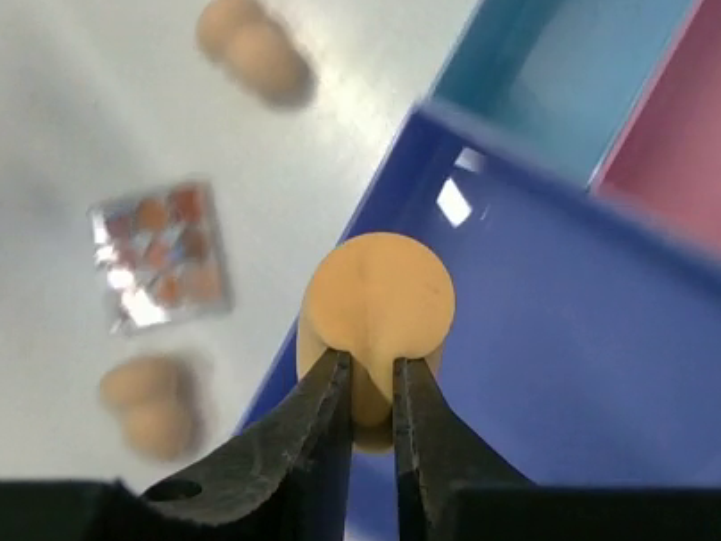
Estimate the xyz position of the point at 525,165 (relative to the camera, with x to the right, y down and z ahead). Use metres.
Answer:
(0.066, -0.042, 0.276)

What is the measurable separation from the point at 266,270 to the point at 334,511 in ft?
0.869

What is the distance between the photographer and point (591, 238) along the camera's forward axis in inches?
12.89

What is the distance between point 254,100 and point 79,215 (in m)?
0.119

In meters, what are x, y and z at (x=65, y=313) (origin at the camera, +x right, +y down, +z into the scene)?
(-0.165, 0.024, 0.401)

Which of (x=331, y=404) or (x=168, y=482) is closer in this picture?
(x=168, y=482)

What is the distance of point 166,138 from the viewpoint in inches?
15.25

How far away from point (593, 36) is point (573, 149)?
55 millimetres

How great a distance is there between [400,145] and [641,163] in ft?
0.401

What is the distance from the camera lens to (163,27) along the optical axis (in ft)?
1.277

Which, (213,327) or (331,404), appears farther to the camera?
(213,327)

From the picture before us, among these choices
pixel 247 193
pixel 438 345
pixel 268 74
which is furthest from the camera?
pixel 247 193

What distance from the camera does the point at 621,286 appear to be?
0.324 metres

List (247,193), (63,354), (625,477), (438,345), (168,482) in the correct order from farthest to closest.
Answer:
(63,354) → (247,193) → (625,477) → (438,345) → (168,482)

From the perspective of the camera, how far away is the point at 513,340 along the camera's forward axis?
1.104ft

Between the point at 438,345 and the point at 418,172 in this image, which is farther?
the point at 418,172

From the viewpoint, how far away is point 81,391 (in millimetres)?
397

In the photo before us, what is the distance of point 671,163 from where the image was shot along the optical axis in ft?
1.047

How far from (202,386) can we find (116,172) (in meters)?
0.127

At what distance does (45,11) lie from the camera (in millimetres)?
408

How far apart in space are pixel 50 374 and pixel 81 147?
128mm

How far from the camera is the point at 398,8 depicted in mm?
357

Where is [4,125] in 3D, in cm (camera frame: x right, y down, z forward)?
(-20.4, -8.3, 41.3)
